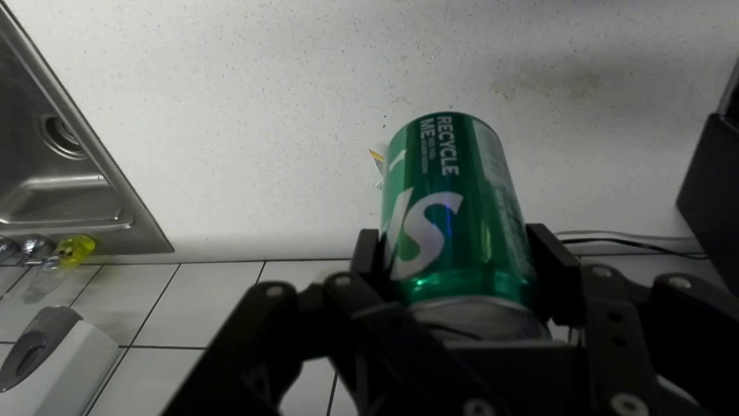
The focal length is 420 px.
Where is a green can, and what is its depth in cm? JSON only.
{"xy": [458, 252], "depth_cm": 13.0}
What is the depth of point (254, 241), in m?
0.849
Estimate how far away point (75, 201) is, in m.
0.937
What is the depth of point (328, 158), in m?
0.687
